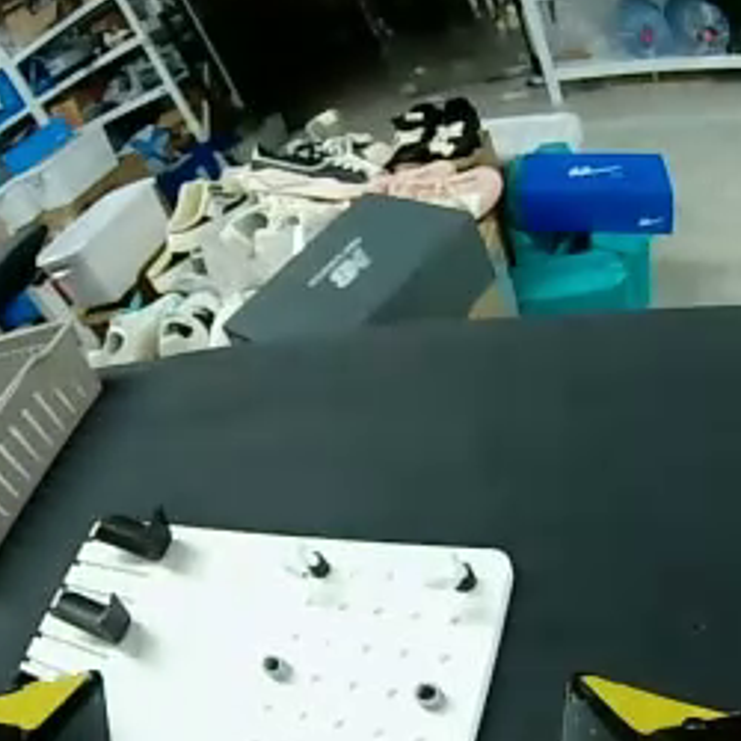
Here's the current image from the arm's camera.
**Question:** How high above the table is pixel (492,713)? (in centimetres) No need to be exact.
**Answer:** Its height is 0 centimeters.

